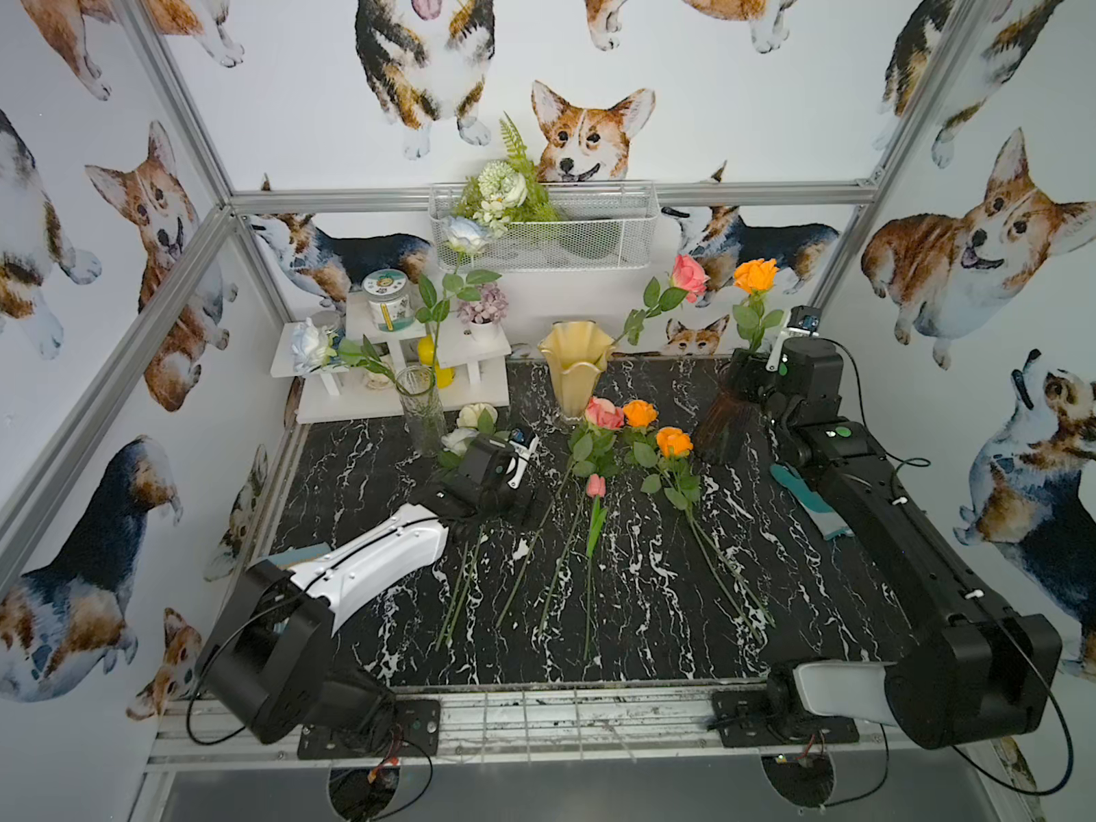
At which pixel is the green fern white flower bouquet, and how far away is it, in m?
(507, 191), 0.790 m
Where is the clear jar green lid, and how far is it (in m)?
(391, 307), 0.931 m
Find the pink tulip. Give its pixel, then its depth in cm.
(596, 485), 98.8 cm
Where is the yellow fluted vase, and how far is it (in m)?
(576, 354), 1.032 m
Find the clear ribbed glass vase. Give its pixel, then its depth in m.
(422, 408), 0.969 m
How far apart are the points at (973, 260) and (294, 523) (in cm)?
122.7
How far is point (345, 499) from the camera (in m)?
1.005
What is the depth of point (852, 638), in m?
0.830
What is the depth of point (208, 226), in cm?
88.3
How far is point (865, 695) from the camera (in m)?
0.537
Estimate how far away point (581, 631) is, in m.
0.840
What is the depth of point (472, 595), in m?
0.883
